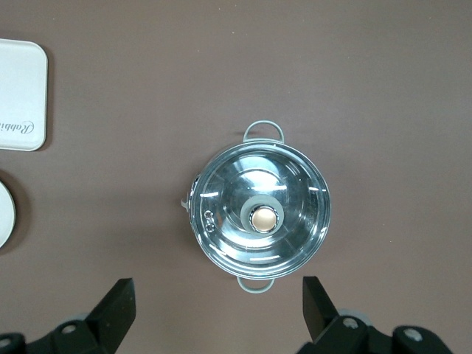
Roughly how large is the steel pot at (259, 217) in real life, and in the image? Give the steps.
Real size ≈ 24.5 cm
Opposite edges: (208, 257), (311, 162)
Size in the image = √((311 - 208)² + (257 - 162)²) = 140 px
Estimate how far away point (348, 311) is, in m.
0.64
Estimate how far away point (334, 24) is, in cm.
59.0
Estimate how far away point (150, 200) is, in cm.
61.4
